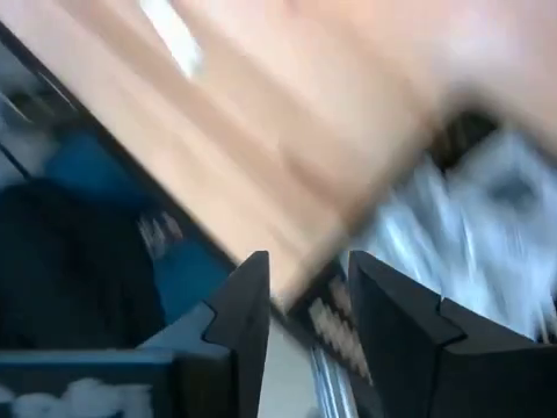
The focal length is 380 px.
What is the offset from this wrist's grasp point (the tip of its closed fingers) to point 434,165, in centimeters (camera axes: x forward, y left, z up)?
(7.4, -6.4, 3.9)

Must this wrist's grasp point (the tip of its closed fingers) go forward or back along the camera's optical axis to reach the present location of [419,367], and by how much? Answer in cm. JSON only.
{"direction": "back", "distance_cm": 4.2}

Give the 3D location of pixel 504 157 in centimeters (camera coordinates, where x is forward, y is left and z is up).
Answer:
(16.8, -10.1, 2.3)

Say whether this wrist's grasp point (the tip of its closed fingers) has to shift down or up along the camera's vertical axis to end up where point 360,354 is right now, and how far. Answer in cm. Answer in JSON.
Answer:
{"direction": "down", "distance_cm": 6.5}

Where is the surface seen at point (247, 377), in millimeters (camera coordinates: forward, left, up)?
(70, 6, -31)

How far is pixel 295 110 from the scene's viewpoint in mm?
228

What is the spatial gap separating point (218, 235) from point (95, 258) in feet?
1.275

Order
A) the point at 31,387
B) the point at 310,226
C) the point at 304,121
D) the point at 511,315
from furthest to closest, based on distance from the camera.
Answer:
the point at 310,226, the point at 304,121, the point at 511,315, the point at 31,387

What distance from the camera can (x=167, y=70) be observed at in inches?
10.59

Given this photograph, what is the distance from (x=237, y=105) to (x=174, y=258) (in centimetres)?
45.8

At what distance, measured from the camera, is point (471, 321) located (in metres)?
0.067

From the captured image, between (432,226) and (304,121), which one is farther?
(304,121)

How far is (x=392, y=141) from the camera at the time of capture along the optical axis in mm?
204

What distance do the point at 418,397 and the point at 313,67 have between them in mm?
184

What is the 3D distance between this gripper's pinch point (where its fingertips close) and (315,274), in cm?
10.7

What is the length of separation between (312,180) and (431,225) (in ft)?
0.275

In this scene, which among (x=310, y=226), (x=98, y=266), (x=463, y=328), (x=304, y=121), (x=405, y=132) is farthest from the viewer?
(x=98, y=266)

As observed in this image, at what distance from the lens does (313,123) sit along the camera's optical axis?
225mm

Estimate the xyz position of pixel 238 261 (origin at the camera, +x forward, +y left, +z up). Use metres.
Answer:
(0.304, 0.032, -0.042)

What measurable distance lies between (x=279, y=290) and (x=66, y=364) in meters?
0.265

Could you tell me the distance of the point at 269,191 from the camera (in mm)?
261

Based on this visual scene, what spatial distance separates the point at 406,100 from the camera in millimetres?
192

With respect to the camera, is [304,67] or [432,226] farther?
[304,67]

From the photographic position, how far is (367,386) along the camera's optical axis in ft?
0.735

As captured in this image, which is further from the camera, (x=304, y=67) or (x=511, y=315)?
(x=304, y=67)

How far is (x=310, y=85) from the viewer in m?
0.217
